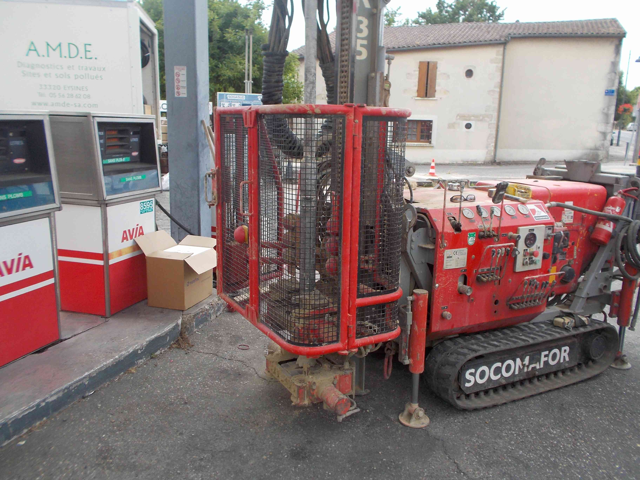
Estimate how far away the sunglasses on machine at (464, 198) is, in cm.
406.2
